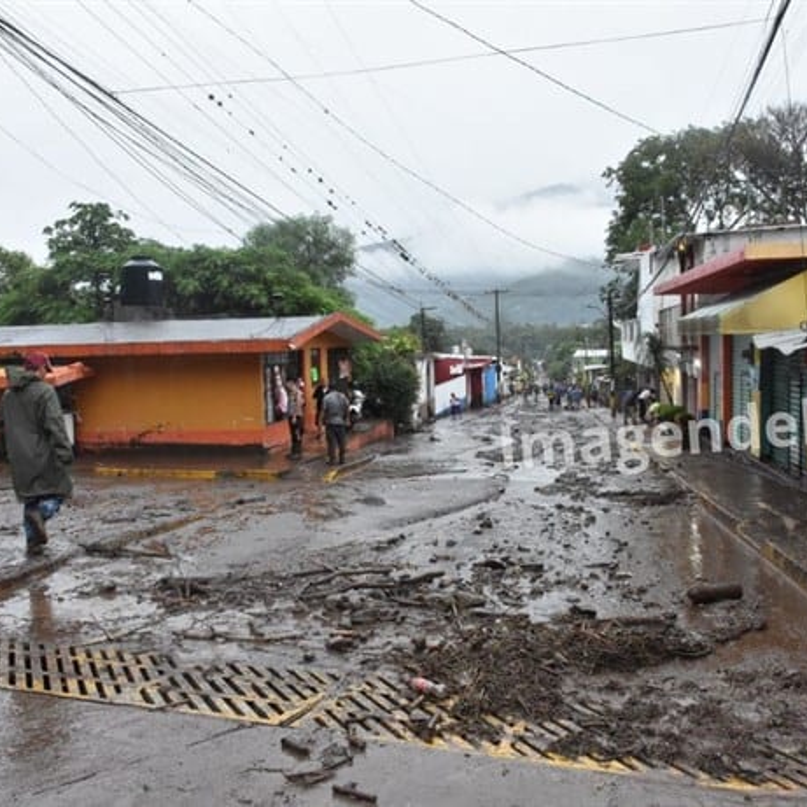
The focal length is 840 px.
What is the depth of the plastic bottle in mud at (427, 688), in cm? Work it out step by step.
Edge pixels: (408, 680), (444, 693)
Physical size: about 22.7 cm
Size in the image = sqrt((444 - 408)^2 + (693 - 680)^2) = 38 px
Depth = focal length * physical size / size in the image = 840 * 22.7 / 38 = 501.8 cm
